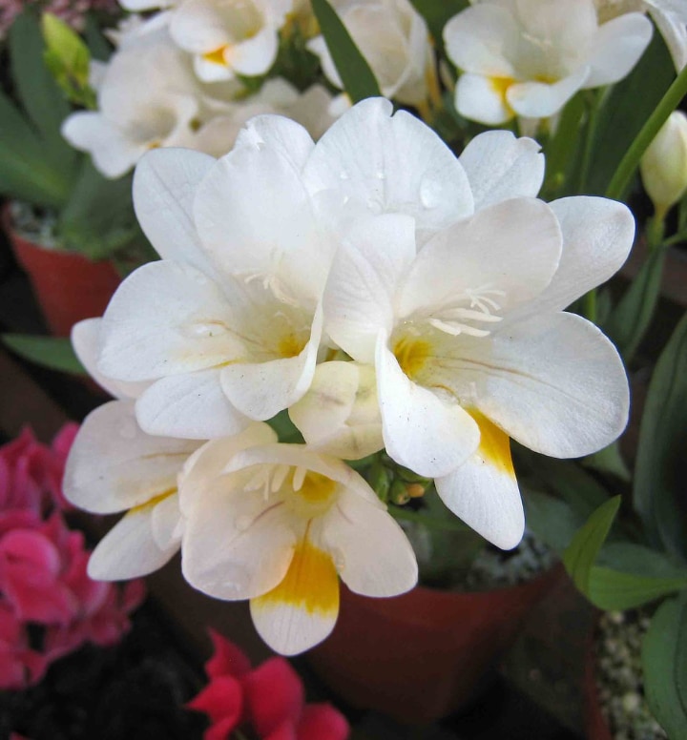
**Question:** How wide is the freesia flower cluster at [343, 354], for grasping purposes? Roughly is fine. Answer in a sentence.
**Answer:** I'd say 11 cm.

**Question:** What's the end-to-end length of the white freesia flower at [219, 288]? Roughly is fine. Answer in a sentence.
**Answer:** I'd put the white freesia flower at [219, 288] at 6 cm.

**Question:** hey which is further back, the freesia flower cluster at [343, 354] or the terracotta pot at [422, 647]
Tell me briefly.
**Answer:** The terracotta pot, by depth.

**Question:** what depth is the white freesia flower at [219, 288] at
Roughly is fine. Tell me briefly.
**Answer:** Estimated at 21 cm.

